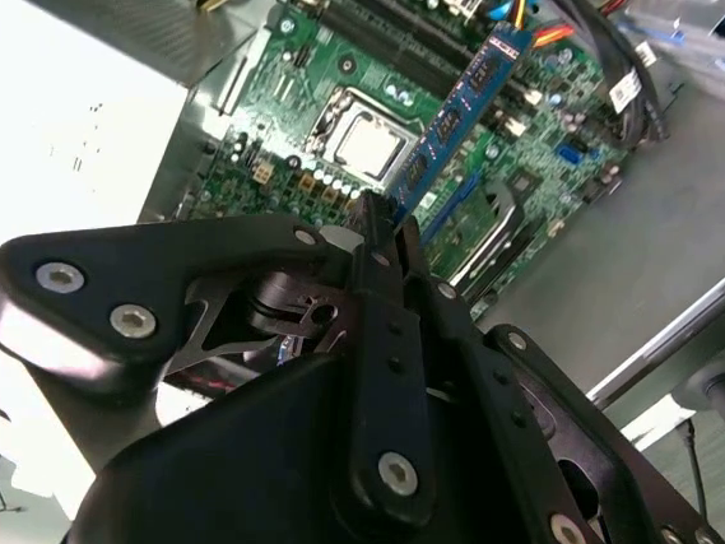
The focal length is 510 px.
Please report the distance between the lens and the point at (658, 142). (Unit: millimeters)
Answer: 330 mm
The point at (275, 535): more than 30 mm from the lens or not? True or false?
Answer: true
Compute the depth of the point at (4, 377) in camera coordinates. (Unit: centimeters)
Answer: 7.1 cm
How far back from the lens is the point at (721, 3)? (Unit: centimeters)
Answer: 19.1 cm
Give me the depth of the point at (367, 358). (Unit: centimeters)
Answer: 8.5 cm
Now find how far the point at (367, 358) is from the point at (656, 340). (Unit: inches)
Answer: 8.3 in
